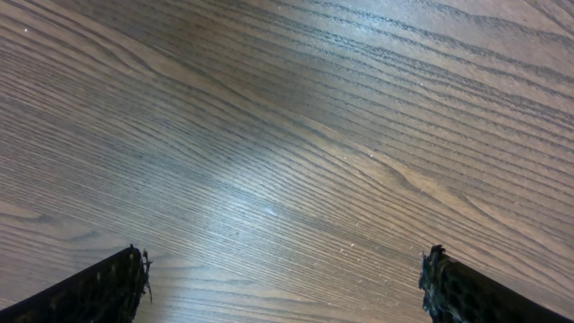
Operator: Check if the point at 463,48 is closer to camera than the point at 445,205. (Y/N)
Robot: Y
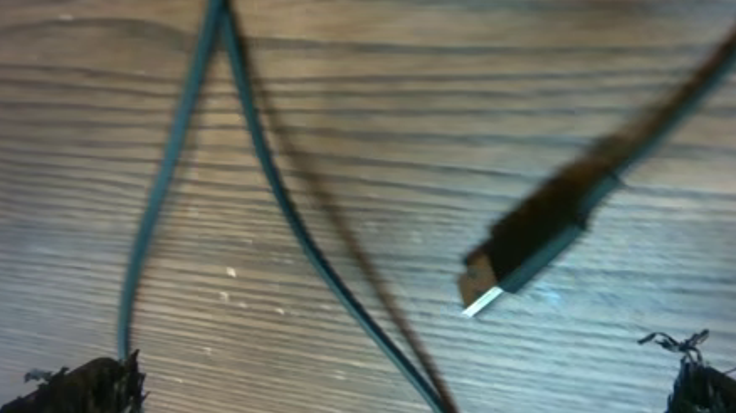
Operator: Check if the point at 636,34 is closer to camera than the point at 113,266. (Y/N)
Robot: Y
